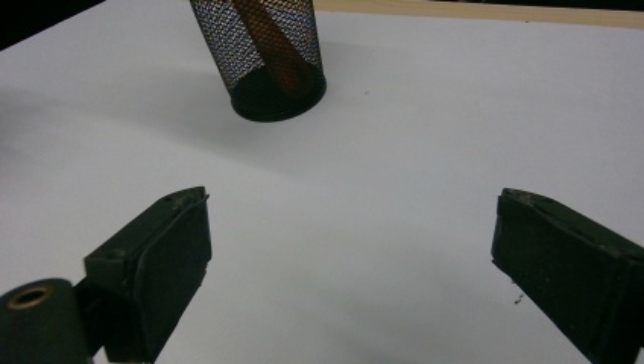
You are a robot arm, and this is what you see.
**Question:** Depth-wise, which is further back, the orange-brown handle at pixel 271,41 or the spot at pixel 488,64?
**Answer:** The spot at pixel 488,64 is the more distant one.

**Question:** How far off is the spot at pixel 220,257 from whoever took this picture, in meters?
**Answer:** Roughly 0.185 m from the viewpoint.

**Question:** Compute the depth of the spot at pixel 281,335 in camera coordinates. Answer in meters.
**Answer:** It's 0.152 m away.

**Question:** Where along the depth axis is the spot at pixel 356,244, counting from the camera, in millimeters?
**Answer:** I'd estimate 178 mm.

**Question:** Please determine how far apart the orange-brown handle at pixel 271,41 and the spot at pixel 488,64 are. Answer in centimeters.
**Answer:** About 17.9 cm apart.

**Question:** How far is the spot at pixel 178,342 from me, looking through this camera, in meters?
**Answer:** Looks like 0.156 m.

